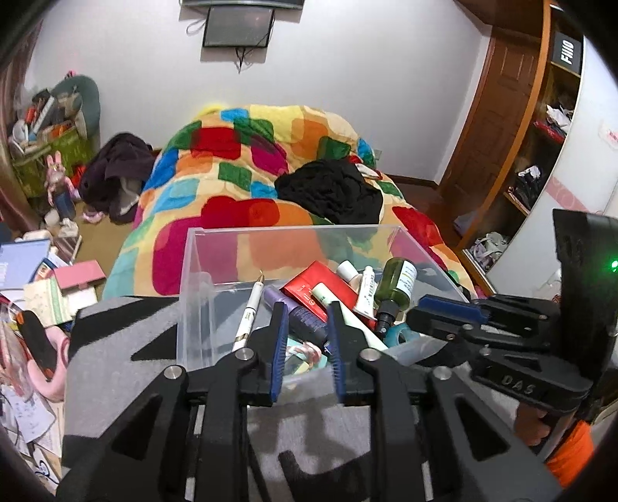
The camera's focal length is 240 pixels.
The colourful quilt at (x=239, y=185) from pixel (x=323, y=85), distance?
Somewhere around 128 cm.
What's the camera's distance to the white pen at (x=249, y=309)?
It's 23 cm away.
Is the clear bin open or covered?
Open
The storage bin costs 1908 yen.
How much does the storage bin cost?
The storage bin costs 1908 yen.
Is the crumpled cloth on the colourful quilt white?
No, the crumpled cloth on the colourful quilt is black.
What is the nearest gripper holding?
Nothing visible
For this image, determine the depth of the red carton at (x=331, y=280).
Looks like 26 cm.
